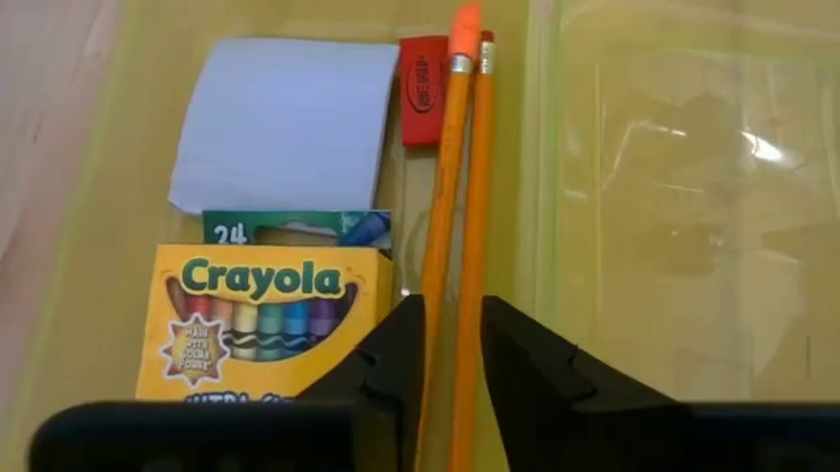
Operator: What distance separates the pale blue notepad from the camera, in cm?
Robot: 15.9 cm.
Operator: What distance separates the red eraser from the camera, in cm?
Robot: 16.0 cm.
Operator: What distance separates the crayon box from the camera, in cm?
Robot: 12.6 cm.
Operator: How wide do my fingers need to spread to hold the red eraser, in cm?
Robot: 1.7 cm.
